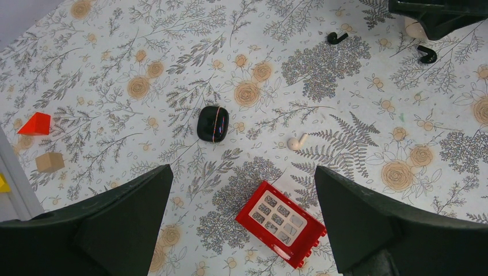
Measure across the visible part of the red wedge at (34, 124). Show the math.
Actual size: about 3.5 cm
Opposite edges: (34, 114), (34, 135)
Size in pixels = 135 - 114 = 21 px
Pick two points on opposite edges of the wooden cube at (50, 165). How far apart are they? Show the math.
Actual size: about 3.2 cm
Opposite edges: (47, 153), (52, 172)
Size in pixels = sqrt((52 - 47)^2 + (172 - 153)^2) = 20 px
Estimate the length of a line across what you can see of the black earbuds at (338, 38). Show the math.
Actual size: about 2.9 cm
Opposite edges: (326, 38), (346, 38)
Size in pixels = 346 - 326 = 20 px
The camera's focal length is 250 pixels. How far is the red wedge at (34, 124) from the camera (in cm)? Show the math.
Depth = focal length * actual size / size in pixels = 250 * 3.5 / 21 = 41.7 cm
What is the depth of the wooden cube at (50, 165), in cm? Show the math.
Depth = focal length * actual size / size in pixels = 250 * 3.2 / 20 = 40.0 cm
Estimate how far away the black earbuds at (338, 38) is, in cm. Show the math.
Depth = focal length * actual size / size in pixels = 250 * 2.9 / 20 = 36.2 cm
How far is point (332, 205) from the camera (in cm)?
11.8
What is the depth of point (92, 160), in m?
0.399
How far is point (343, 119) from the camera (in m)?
0.350
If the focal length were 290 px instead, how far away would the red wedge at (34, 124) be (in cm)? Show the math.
Depth = focal length * actual size / size in pixels = 290 * 3.5 / 21 = 48.3 cm
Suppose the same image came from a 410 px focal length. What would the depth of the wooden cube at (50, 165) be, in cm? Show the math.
Depth = focal length * actual size / size in pixels = 410 * 3.2 / 20 = 65.6 cm
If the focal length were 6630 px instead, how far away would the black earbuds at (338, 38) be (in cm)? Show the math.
Depth = focal length * actual size / size in pixels = 6630 * 2.9 / 20 = 961.4 cm
